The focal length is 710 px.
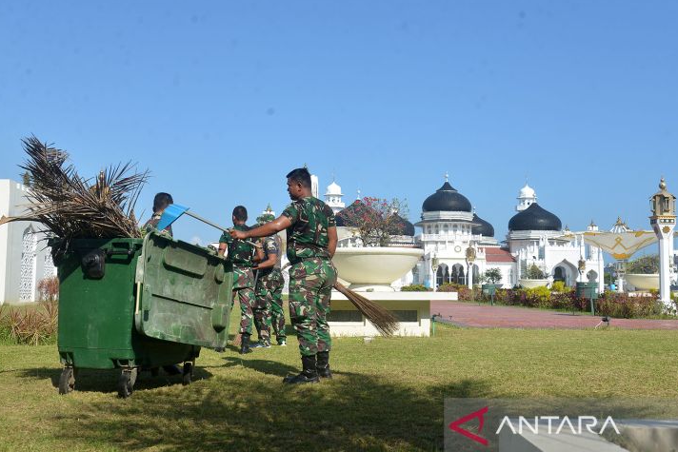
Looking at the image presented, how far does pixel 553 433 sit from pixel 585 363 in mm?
4370

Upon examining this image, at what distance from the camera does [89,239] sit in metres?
4.81

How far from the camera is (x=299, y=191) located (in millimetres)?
5465

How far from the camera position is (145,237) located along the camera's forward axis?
4.61 metres

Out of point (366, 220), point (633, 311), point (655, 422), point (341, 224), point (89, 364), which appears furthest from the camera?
point (341, 224)

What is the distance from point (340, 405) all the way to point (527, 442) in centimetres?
214

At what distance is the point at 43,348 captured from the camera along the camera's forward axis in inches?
330

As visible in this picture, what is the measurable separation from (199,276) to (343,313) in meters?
5.18

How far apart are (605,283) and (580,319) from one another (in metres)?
68.5

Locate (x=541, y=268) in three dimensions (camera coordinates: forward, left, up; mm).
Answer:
(76086, -21753, -4609)

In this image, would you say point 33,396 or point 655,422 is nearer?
point 655,422

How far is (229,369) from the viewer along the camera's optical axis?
20.3ft

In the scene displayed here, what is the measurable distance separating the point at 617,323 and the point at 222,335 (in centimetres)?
1152

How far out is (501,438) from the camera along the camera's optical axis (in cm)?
272

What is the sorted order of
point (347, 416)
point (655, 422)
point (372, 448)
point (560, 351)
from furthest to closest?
point (560, 351) → point (347, 416) → point (372, 448) → point (655, 422)

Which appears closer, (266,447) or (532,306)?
(266,447)

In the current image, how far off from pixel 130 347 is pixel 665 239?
20184mm

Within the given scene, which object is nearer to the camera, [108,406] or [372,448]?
[372,448]

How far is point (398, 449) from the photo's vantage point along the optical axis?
3263mm

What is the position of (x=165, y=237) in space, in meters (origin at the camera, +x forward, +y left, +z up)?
(4.77, 1.17, -0.08)

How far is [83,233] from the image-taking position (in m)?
4.90

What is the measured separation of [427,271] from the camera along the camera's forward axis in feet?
254

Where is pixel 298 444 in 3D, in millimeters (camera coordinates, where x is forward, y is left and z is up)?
(3391, 194, -1050)
